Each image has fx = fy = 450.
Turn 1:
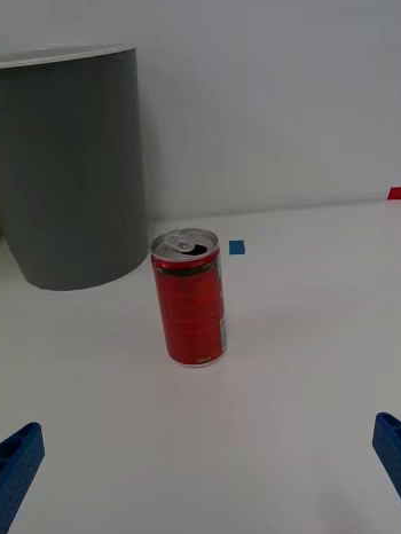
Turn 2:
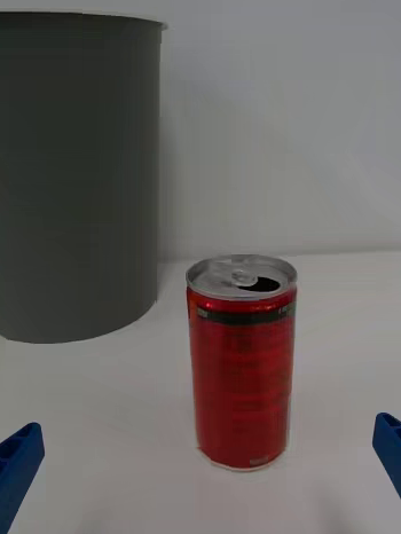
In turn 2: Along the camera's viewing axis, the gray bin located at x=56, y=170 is 30.6 centimeters out.
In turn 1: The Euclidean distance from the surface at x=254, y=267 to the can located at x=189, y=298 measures 19.0 centimeters.
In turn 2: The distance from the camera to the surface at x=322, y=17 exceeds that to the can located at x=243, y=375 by 24.3 centimeters.
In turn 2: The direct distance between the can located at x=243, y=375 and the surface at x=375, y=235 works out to 38.3 centimeters.
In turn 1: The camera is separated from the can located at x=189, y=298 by 33.1 centimeters.
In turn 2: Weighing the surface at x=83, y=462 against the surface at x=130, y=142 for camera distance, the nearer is the surface at x=83, y=462.
